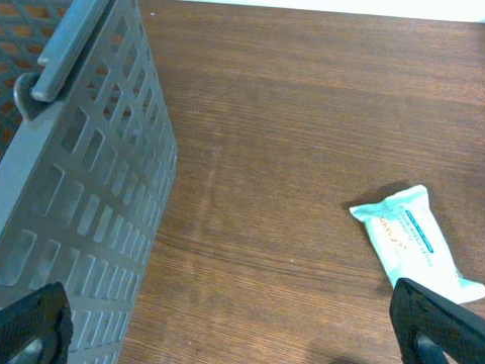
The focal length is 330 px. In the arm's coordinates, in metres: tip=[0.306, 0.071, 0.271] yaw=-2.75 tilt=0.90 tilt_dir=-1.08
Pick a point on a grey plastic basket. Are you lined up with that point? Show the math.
Grey plastic basket: pixel (64, 223)
Where the gripper would land, going straight down: (263, 326)
Offset right in the picture ≈ -0.107 m
Offset up in the picture ≈ 0.048 m
Picture right, in the arm's axes = (cos(yaw), sin(yaw)) = (cos(-2.75), sin(-2.75)) = (-0.924, -0.382)
Picture up, in the arm's axes = (-sin(yaw), cos(yaw)) = (0.382, -0.924)
Move = offset right × picture right + offset up × picture up = -0.107 × (-0.924, -0.382) + 0.048 × (0.382, -0.924) = (0.117, -0.003) m
New position = tip + move = (0.306, 0.071) + (0.117, -0.003) = (0.423, 0.068) m
Length of the move = √(0.117² + (-0.003)²) = 0.117 m
Lined up (within 0.02 m)? 0.117 ≥ 0.02, so no
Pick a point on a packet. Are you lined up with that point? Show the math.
Packet: pixel (405, 234)
Where the gripper would land, going straight down: (263, 326)
Offset right in the picture ≈ 0.152 m
Offset up in the picture ≈ 0.087 m
Picture right, in the arm's axes = (cos(yaw), sin(yaw)) = (cos(-2.75), sin(-2.75)) = (-0.924, -0.382)
Picture up, in the arm's axes = (-sin(yaw), cos(yaw)) = (0.382, -0.924)
Move = offset right × picture right + offset up × picture up = 0.152 × (-0.924, -0.382) + 0.087 × (0.382, -0.924) = (-0.107, -0.138) m
New position = tip + move = (0.306, 0.071) + (-0.107, -0.138) = (0.199, -0.067) m
Length of the move = √((-0.107)² + (-0.138)²) = 0.175 m
Lined up (within 0.02 m)? 0.175 ≥ 0.02, so no
